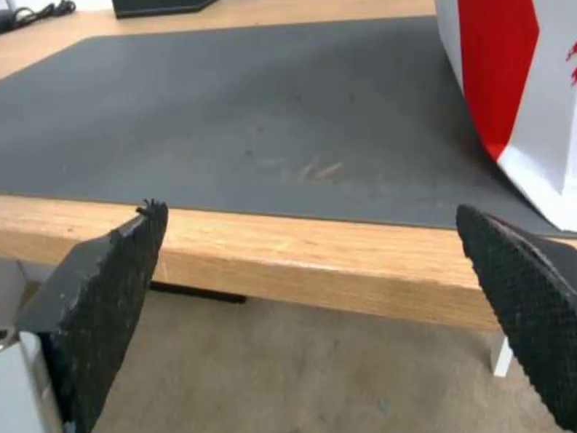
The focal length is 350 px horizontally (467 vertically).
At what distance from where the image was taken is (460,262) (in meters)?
0.19

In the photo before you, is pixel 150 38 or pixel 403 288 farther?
pixel 150 38

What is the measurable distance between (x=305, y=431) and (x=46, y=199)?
0.97m

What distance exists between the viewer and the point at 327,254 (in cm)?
20.3

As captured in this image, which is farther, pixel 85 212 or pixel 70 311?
pixel 85 212

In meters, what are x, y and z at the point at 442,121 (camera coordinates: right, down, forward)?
(0.126, -0.059, 0.290)

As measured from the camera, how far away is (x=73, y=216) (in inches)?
10.24

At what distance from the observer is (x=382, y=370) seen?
116.3 centimetres

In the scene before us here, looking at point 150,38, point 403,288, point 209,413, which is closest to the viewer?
point 403,288

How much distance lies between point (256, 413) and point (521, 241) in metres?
1.13

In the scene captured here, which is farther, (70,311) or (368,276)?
(368,276)

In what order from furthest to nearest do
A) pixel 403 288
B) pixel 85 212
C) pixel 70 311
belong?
pixel 85 212, pixel 403 288, pixel 70 311

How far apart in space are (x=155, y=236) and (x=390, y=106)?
25.5 cm

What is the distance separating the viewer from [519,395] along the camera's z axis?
1.07 m

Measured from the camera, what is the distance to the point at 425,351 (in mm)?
1183

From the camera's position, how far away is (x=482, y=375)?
1120 mm

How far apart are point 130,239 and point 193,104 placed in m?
0.28

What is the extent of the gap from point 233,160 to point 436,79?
211mm

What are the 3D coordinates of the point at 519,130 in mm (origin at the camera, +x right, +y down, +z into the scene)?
(133, -37, 203)

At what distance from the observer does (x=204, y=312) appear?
1378 mm

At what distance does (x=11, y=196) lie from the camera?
284 millimetres

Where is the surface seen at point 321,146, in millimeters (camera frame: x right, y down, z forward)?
(27, -42, 284)

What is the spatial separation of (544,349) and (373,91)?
0.29 metres
